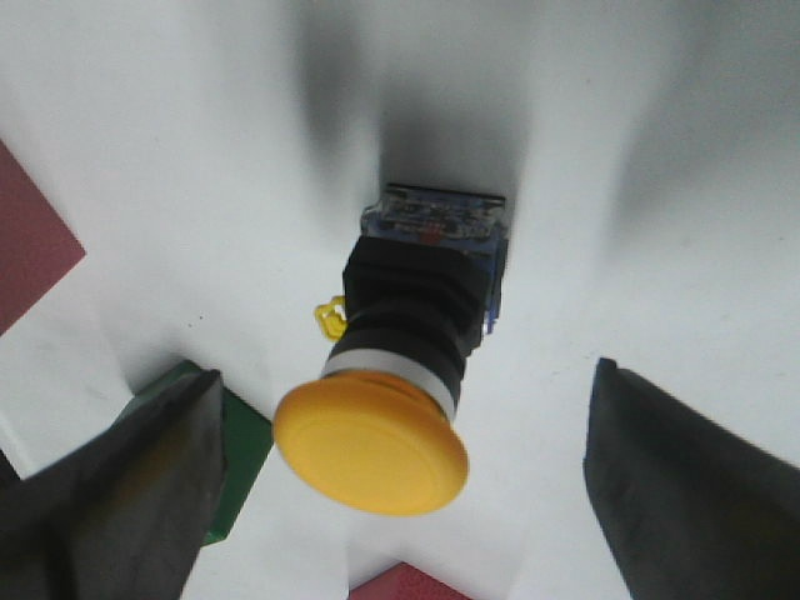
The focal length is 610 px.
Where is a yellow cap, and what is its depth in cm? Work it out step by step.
Position in the image: (365, 436)
Endpoints: (277, 409), (467, 472)
Size in the image = sqrt((467 - 277)^2 + (472 - 409)^2) = 200 px
True size ≈ 3.5 cm
Depth = focal length * true size / size in the image = 610 * 3.5 / 200 = 10.7 cm
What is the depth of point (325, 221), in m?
0.175
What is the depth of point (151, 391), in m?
0.242
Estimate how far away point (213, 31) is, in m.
0.147
